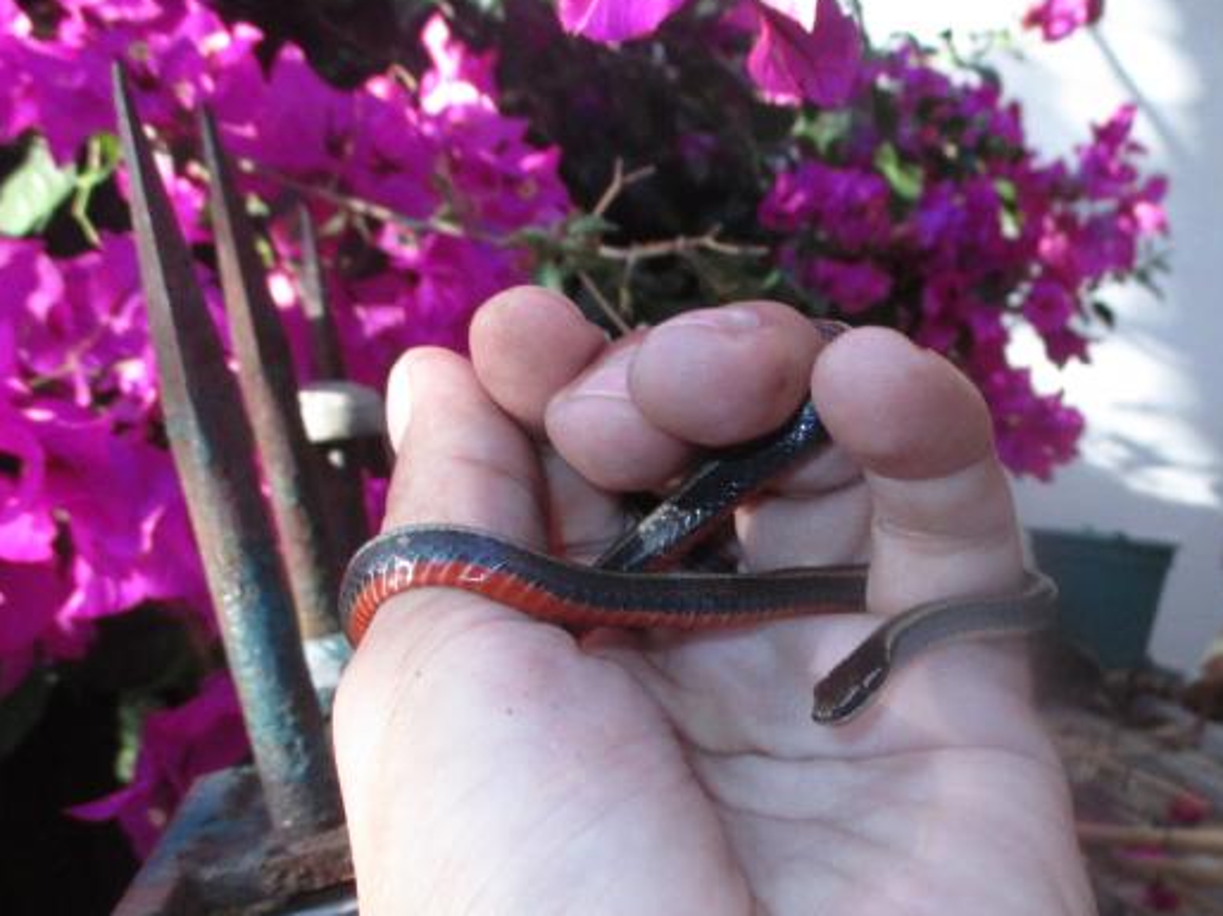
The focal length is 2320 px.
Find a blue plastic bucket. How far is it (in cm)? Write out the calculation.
Position in the image: (1105, 591)
Endpoints: (1067, 531), (1143, 662)
Apparent size = sqrt((1143 - 1067)^2 + (662 - 531)^2) = 151 px
Actual size ≈ 24.0 cm
Distance from the camera = focal length * actual size / apparent size = 2320 * 24.0 / 151 = 368.7 cm
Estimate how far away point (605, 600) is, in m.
1.91
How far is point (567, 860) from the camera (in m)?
1.79
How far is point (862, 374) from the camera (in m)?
1.81
